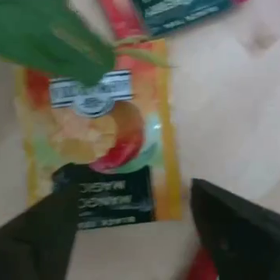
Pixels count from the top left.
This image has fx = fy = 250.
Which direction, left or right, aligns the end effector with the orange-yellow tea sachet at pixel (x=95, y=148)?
left
